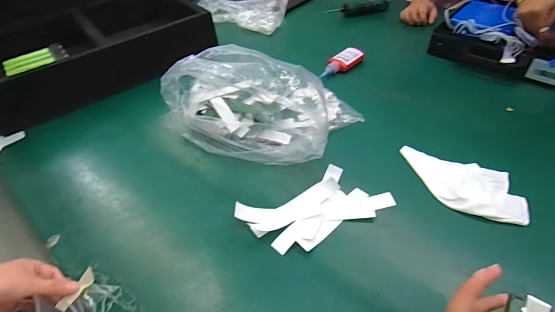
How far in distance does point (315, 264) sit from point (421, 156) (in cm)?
28.2

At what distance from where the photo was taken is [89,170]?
59.6 centimetres

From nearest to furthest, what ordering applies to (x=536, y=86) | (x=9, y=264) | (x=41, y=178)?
(x=9, y=264), (x=41, y=178), (x=536, y=86)

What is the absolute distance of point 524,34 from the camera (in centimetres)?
67.2

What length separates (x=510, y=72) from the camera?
0.701 m

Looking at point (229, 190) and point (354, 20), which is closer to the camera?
point (229, 190)

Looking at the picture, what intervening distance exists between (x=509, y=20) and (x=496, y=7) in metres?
0.122

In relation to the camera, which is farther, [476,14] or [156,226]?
[476,14]

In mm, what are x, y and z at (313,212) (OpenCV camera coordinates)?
(57, 89, 489)

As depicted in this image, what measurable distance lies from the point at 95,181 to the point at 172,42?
422 millimetres

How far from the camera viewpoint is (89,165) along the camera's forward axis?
0.605 meters

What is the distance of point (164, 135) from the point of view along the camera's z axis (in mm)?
654

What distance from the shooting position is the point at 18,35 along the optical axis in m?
0.843

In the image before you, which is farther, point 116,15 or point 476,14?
point 116,15

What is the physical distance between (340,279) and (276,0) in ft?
2.882

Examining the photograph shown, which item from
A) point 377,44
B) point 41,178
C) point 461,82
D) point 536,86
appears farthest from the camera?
point 377,44

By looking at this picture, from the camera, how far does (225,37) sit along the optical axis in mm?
1063

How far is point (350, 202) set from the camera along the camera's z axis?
0.499m

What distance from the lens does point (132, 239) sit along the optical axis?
1.590 ft

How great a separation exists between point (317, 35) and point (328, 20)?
57 mm

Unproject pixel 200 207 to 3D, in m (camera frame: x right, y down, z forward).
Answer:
(-0.129, 0.086, 0.520)

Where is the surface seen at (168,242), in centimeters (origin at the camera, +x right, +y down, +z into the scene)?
(-16.7, 13.3, 47.6)

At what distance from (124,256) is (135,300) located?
0.249 feet
